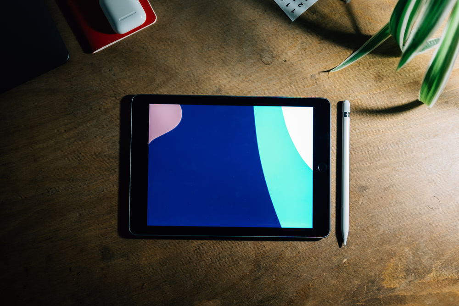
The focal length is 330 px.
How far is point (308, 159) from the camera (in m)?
0.394
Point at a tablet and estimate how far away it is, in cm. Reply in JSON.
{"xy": [229, 166], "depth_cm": 39.1}
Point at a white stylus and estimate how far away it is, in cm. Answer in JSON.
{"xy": [345, 173], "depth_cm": 39.8}
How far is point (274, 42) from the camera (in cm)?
40.6
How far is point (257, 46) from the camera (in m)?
0.406
